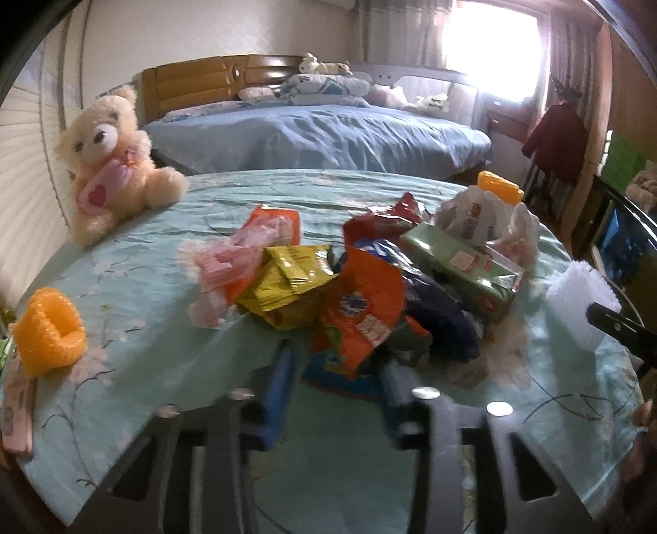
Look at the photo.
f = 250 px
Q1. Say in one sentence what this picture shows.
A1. A gripper reaches toward a pile of colourful packets and wrappers on a pale blue-green floral cloth in a bedroom.

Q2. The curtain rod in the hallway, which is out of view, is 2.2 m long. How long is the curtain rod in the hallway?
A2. 2.2 m

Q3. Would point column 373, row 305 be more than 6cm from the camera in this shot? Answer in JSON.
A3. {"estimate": true}

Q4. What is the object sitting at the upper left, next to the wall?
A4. A teddy bear

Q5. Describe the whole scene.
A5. In the foreground, two dark gripper jaws point at a heap of shiny packets on a floral blue-green cloth, with a teddy bear to the left and orange items at the sides. Behind it is a bed with a wooden headboard and blue bedding. A bright window with curtains is at the back right, with a dark red garment hanging near it.

